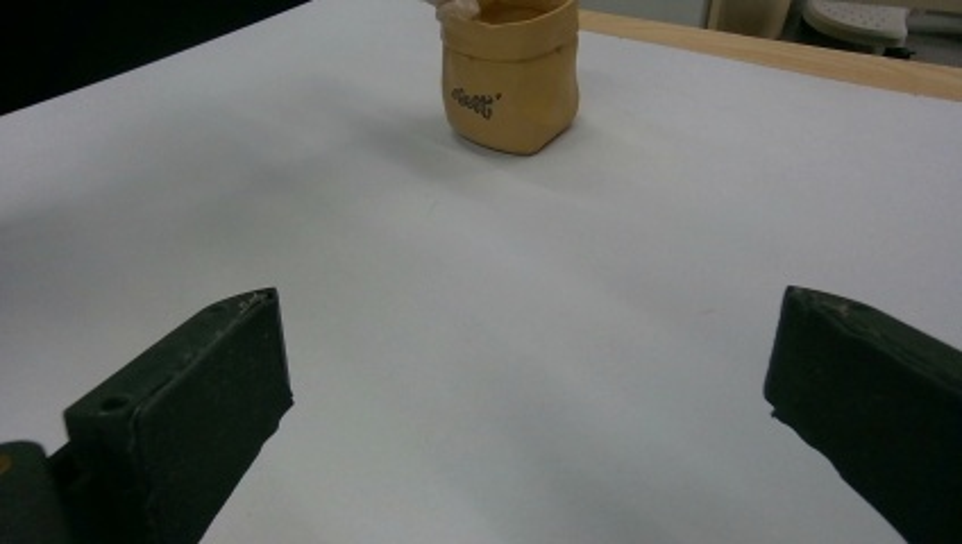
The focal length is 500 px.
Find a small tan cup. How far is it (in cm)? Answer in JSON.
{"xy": [509, 78], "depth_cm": 26.3}
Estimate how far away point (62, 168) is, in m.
0.365
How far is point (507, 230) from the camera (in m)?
0.249
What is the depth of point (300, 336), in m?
0.216
